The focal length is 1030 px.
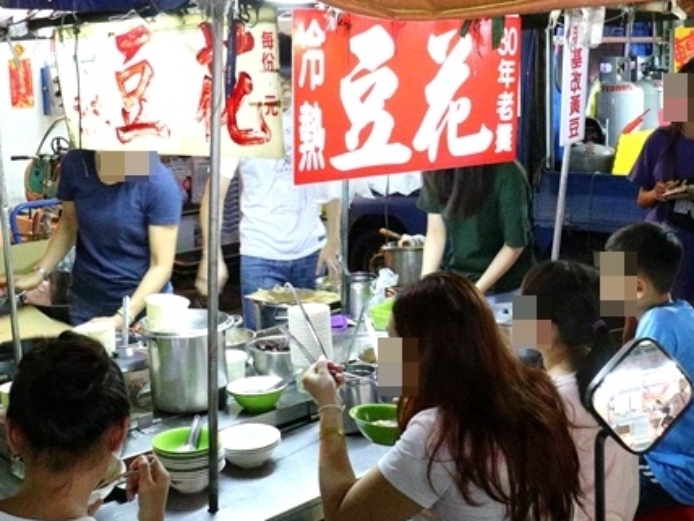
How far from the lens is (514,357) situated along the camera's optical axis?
2829 millimetres

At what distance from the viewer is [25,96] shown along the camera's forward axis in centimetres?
1145

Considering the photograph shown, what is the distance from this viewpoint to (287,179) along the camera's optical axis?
6.54 metres

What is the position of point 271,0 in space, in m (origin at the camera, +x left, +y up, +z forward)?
(0.28, 1.00, 4.10)

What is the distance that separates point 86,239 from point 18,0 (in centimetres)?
251

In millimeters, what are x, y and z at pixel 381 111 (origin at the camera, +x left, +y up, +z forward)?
(-146, 594, 4175)

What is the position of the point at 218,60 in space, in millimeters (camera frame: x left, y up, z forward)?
(355, 557, 2989)

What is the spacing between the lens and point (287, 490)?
3428mm

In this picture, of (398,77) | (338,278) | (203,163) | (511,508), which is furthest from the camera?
(203,163)

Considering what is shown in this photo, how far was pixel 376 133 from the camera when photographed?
4147 millimetres

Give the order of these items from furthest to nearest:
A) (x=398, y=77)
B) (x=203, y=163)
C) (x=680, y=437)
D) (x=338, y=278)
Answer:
(x=203, y=163) → (x=338, y=278) → (x=398, y=77) → (x=680, y=437)

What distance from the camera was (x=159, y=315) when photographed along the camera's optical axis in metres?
4.28

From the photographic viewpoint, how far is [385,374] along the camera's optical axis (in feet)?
9.77

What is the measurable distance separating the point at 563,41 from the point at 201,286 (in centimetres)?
319

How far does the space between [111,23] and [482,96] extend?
5.31 ft

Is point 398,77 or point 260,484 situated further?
point 398,77

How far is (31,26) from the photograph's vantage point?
17.2ft

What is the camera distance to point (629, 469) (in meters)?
2.92

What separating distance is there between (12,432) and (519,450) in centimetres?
122

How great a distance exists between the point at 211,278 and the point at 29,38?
113 inches

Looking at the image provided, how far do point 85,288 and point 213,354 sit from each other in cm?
272

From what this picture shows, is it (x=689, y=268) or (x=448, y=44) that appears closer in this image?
(x=448, y=44)
